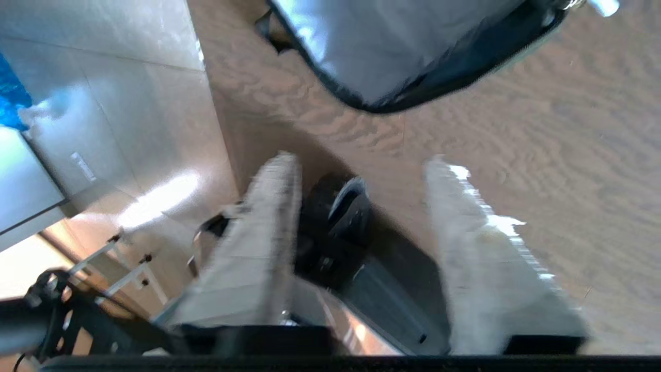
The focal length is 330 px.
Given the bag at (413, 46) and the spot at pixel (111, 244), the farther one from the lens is the spot at pixel (111, 244).
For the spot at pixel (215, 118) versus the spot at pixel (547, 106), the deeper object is the spot at pixel (215, 118).
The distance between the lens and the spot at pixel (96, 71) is 94.8 centimeters.
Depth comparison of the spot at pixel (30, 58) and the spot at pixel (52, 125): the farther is the spot at pixel (52, 125).
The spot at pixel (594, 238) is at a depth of 43.3 centimeters.
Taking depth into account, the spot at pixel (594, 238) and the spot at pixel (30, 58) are 170.7 centimeters apart.
